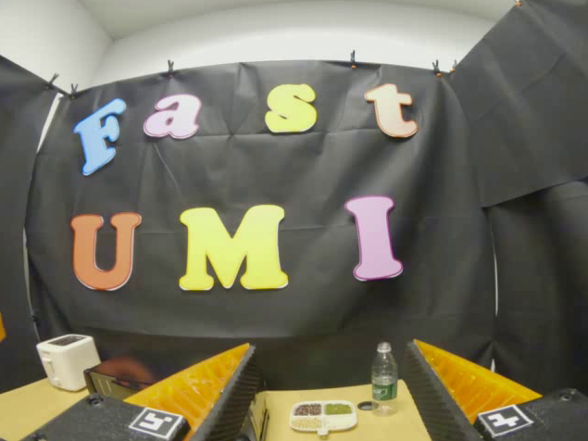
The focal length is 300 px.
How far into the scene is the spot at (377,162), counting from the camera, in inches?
42.2 in.

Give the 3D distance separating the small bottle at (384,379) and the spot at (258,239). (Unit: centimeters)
63.0 cm.

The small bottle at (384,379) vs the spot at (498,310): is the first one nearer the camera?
Yes.

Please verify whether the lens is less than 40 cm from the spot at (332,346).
No.

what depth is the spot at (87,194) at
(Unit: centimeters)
103.4 cm.

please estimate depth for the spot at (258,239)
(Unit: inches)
39.0 in.

